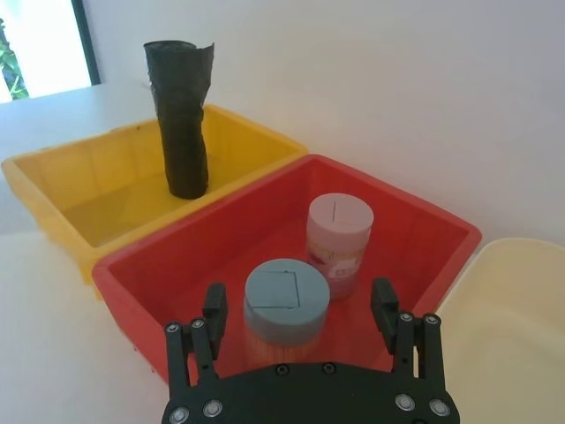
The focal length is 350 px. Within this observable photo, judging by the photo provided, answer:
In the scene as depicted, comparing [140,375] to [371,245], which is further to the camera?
[371,245]

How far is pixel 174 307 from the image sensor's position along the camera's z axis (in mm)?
287

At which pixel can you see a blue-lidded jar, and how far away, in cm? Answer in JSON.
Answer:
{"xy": [288, 297], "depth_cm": 19.9}

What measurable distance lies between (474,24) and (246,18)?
0.278 meters

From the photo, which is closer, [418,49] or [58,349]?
[58,349]

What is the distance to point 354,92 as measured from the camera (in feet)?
1.274

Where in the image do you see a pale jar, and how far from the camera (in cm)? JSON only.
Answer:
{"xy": [339, 234], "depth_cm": 25.3}

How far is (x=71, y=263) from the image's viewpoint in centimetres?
31.9

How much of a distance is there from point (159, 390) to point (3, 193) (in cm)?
31.7

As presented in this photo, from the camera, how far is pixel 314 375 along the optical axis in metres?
0.109

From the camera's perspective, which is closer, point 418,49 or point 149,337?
point 149,337

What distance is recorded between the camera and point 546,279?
10.81 inches

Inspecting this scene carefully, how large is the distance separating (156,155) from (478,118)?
0.355 metres

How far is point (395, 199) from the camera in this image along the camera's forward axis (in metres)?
0.319

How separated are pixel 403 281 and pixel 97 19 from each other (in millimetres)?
798

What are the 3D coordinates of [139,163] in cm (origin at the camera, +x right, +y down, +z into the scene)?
(-17.3, -5.7, 42.0)

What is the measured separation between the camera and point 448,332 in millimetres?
281

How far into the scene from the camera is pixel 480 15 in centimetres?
28.1

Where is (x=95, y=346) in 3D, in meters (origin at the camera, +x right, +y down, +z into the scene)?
(-0.139, 0.101, 0.256)
